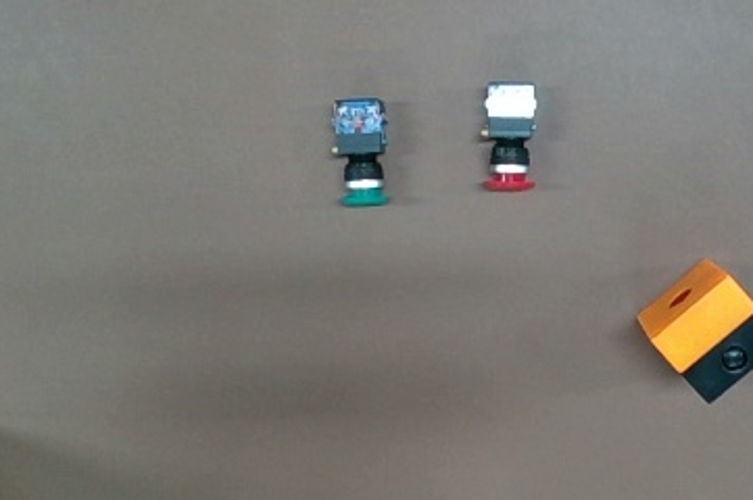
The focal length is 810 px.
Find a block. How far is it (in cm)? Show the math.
Pixel: (708, 330)
Edges: (672, 287), (746, 372)
Apparent size = √((746 − 672)² + (372 − 287)²) = 113 px
Physical size ≈ 8.5 cm
Distance from the camera = focal length × physical size / apparent size = 810 × 8.5 / 113 = 60.9 cm
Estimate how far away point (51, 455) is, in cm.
68.3
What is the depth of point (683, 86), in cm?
60.7
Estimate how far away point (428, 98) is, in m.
0.61
